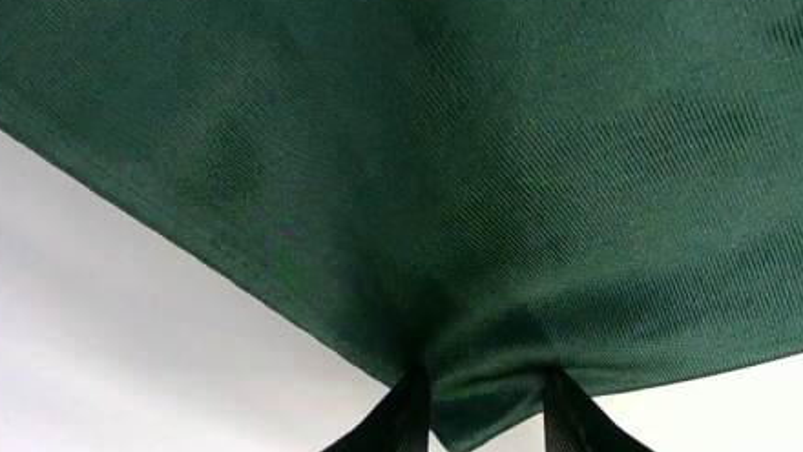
Seen from the wrist camera, the cloth at (617, 121) is offset from the fingertips by 0.8 inches right.
